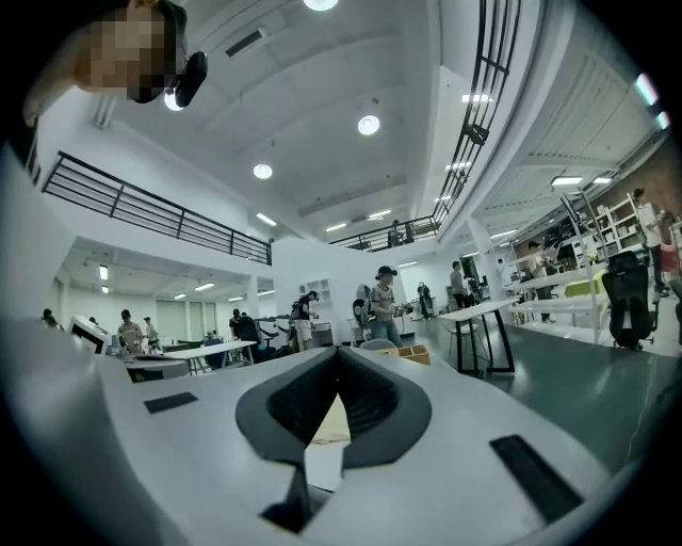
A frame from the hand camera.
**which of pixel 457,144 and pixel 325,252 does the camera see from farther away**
pixel 325,252

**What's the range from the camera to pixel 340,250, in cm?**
Approximately 468cm.

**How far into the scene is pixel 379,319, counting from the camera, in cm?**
Its depth is about 202cm.

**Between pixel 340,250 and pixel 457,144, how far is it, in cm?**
Best guess: 393cm.

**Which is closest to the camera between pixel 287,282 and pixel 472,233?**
Should be pixel 472,233.

